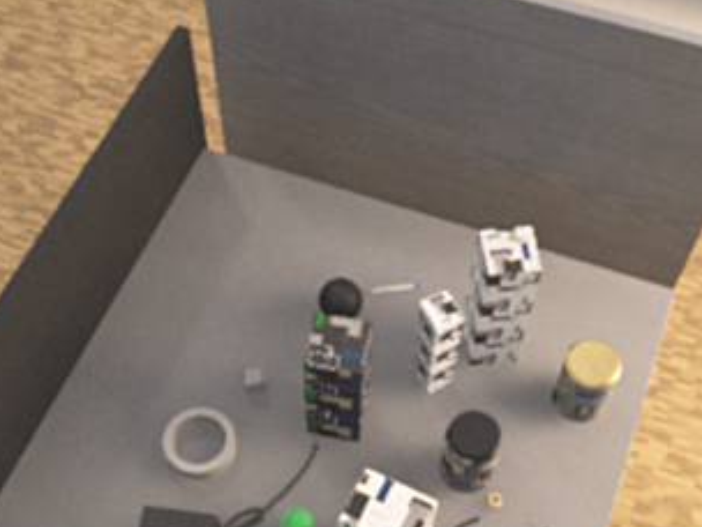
Prompt: Camera-to-ball seen at column 340, row 299 range?
Response: around 1.54 meters

Prompt: quick check: the surface at column 285, row 299 or the surface at column 17, row 220 closer to cam?
Response: the surface at column 285, row 299

Prompt: Is the jar seen at column 469, row 451 more distant from the camera than 0.6 meters? (Y/N)
Response: Y

Prompt: How far back from the lens is the surface at column 633, row 181?
Response: around 1.62 meters

Prompt: Is the surface at column 26, row 498 in excess of 1.1 meters from the lens? (Y/N)
Response: Y

Prompt: I'd like the distance from the camera to the surface at column 592, row 389.
Response: around 1.41 meters

Prompt: The ball seen at column 340, row 299 is how far from the surface at column 338, row 280?
Response: around 0.03 meters

